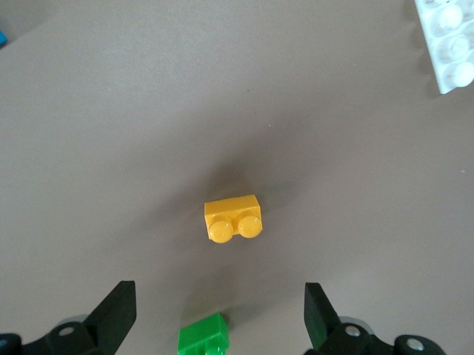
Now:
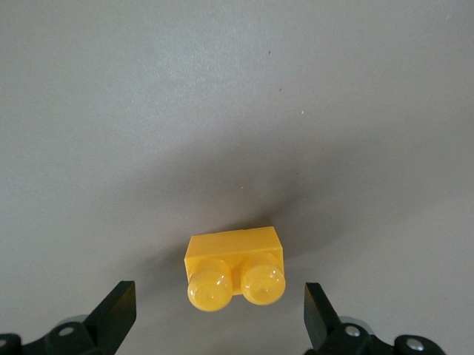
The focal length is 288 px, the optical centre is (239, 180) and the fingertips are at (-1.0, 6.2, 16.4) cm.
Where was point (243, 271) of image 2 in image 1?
[238, 220]
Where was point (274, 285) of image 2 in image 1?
[256, 226]
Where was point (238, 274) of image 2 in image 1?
[235, 222]
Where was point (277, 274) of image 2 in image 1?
[257, 220]
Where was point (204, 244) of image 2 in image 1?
[213, 207]
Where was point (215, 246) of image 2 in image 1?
[220, 208]
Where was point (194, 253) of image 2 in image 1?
[209, 212]
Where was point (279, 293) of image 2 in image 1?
[259, 230]
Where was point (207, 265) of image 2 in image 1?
[217, 218]
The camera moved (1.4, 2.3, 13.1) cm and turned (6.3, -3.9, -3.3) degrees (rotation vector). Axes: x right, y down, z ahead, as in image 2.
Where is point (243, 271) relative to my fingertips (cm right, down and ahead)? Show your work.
Same point in image 1: (238, 220)
Lens distortion: small
With the camera's turn undone = (238, 220) rotated by (-6.3, 3.9, 3.3) degrees = (255, 253)
Disparity in y = 253 - 271 = -18 px
Pixels from centre = 253 - 180 = 73 px
Depth = (focal length * move down - pixels from centre * move ahead) / disparity = (288 * 2.3 - 73 * 13.1) / (-18) = (662.4 - 956.3) / (-18) = -293.9 / (-18) = 16.3 cm
Right of the camera = (x - centre x) * depth / focal length = (243 - 239) * 16.3 / 288 = 0.2 cm
Down from the camera = (y - centre y) * depth / focal length = (271 - 180) * 16.3 / 288 = 5.2 cm
From the fingertips = (right, down, depth) - fingertips = (0.2, 5.2, 16.3) - (-1.0, 6.2, 16.4) = (1.2, -1.0, -0.1) cm
Between the fingers? maybe
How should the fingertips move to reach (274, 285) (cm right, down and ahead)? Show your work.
Same point in image 1: (256, 226)
Lens distortion: small
With the camera's turn undone = (256, 226) rotated by (-6.3, 3.9, 3.3) degrees = (273, 261)
Disparity in y = 261 - 285 = -24 px
Pixels from centre = 261 - 180 = 81 px
Depth = (focal length * move down - pixels from centre * move ahead) / disparity = (288 * 2.3 - 81 * 13.1) / (-24) = (662.4 - 1061.1) / (-24) = -398.7 / (-24) = 16.6 cm
Right of the camera = (x - centre x) * depth / focal length = (274 - 239) * 16.6 / 288 = 2.0 cm
Down from the camera = (y - centre y) * depth / focal length = (285 - 180) * 16.6 / 288 = 6.1 cm
From the fingertips = (right, down, depth) - fingertips = (2.0, 6.1, 16.6) - (-1.0, 6.2, 16.4) = (3.0, -0.1, 0.2) cm
Between the fingers? maybe
